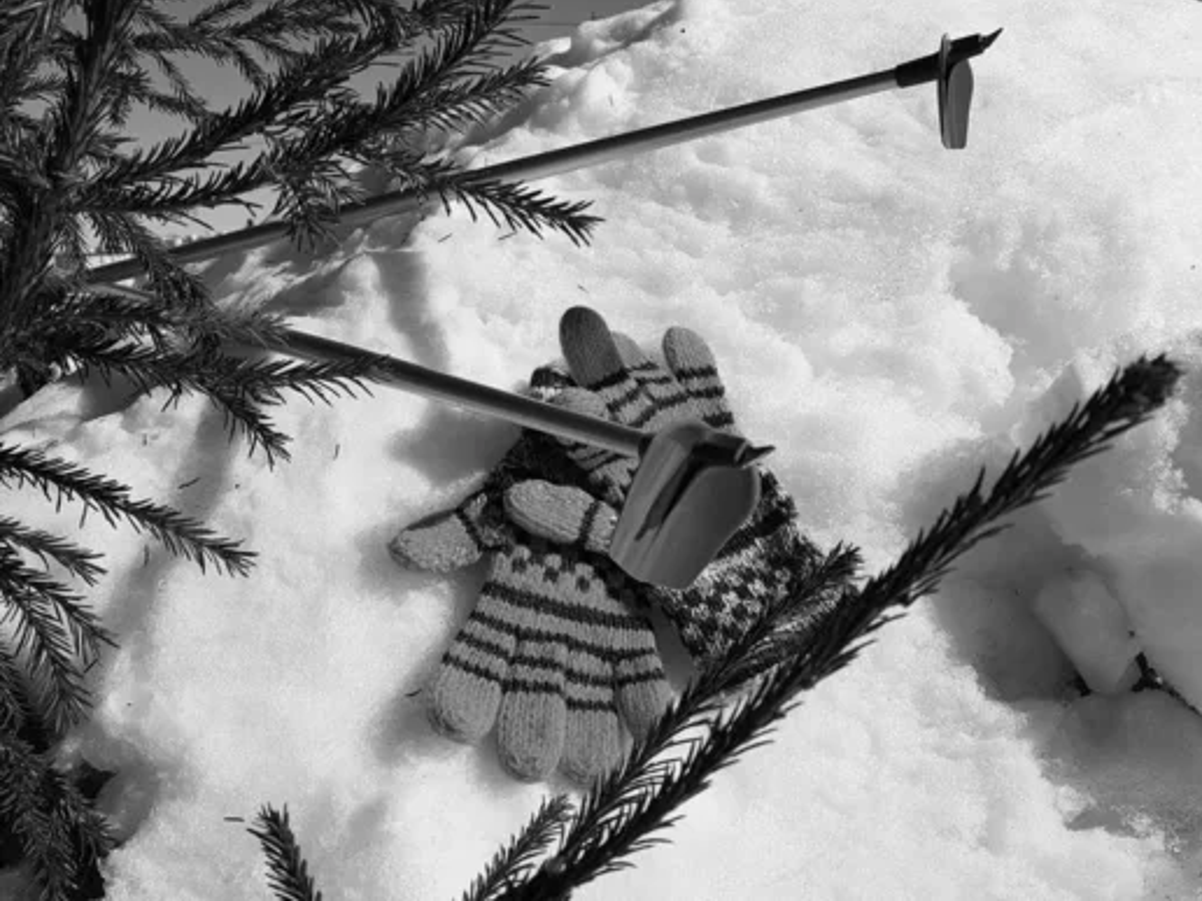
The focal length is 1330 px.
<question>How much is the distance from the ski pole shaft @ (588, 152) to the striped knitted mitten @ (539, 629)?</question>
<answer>about 289 mm</answer>
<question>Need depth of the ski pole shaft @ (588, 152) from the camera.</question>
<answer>about 811 mm</answer>
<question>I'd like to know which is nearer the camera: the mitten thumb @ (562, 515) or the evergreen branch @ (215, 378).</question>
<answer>the evergreen branch</answer>
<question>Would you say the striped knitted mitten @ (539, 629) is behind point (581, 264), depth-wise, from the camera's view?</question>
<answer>no</answer>
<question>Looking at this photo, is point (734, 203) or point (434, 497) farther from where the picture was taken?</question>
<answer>point (734, 203)</answer>
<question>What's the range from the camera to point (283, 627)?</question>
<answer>about 706 mm</answer>
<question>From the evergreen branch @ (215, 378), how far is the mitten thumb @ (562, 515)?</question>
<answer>about 231 mm</answer>
